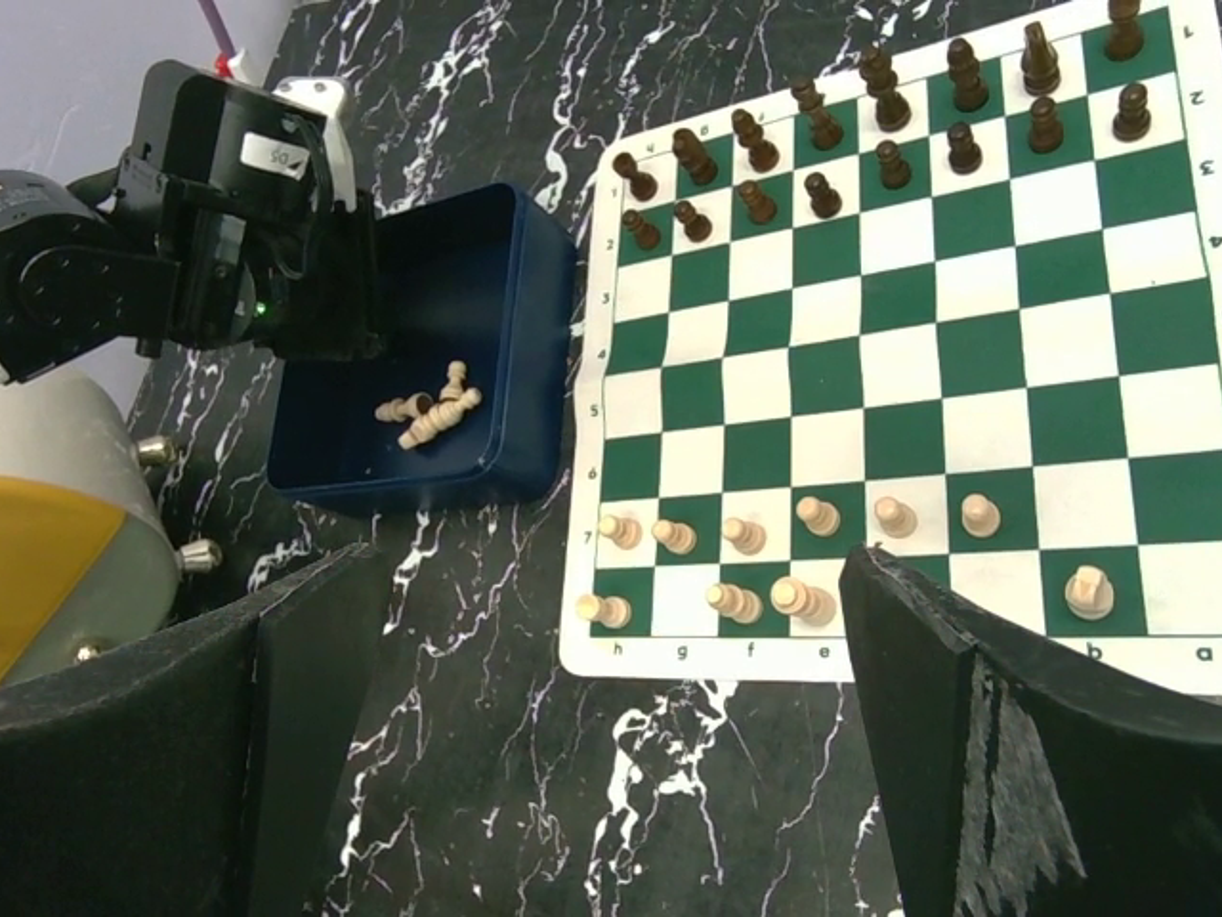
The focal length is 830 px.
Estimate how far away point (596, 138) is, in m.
0.55
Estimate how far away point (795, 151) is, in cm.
46.6
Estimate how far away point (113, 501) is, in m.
0.52
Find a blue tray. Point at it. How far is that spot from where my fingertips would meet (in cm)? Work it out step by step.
Where the fingertips would meet: pixel (608, 565), depth ≈ 14.9 cm
Blue tray: pixel (480, 253), depth ≈ 56.2 cm
Forward = object depth − fingertip depth = 56.2 − 14.9 = 41.3 cm
Right of the fingertips ≈ -10.9 cm
Down from the fingertips ≈ -16.3 cm
Total distance = √(forward² + right² + down²) = √(41.3² + (-10.9)² + (-16.3)²) = 45.7 cm
